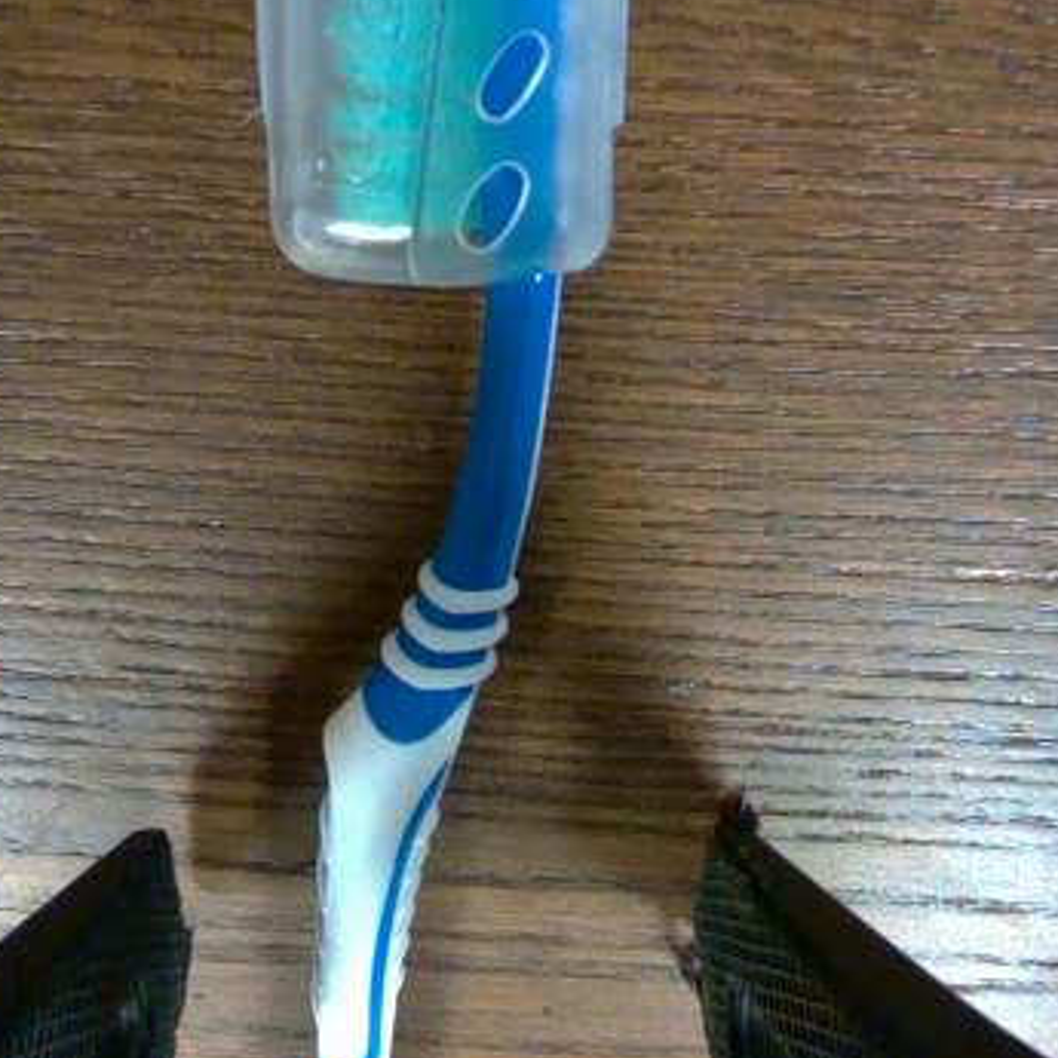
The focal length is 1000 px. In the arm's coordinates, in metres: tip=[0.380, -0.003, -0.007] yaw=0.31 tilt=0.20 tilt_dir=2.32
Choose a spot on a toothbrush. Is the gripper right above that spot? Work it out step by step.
Toothbrush: at (440, 78)
Going straight down, the gripper lands at: (437, 879)
Gap right in the image ≈ 0.000 m
Gap up in the image ≈ 0.069 m
Image right, in the arm's axes = (cos(yaw), sin(yaw)) = (cos(0.31), sin(0.31)) = (0.952, 0.305)
Image up, in the arm's axes = (-sin(yaw), cos(yaw)) = (-0.305, 0.952)
Move = gap right × image right + gap up × image up = 0.000 × (0.952, 0.305) + 0.069 × (-0.305, 0.952) = (-0.021, 0.066) m
Goal = tip + move = (0.380, -0.003) + (-0.021, 0.066) = (0.359, 0.063) m
Length of the move = √((-0.021)² + 0.066²) = 0.069 m
Lined up (within 0.02 m)? 0.069 ≥ 0.02, so no
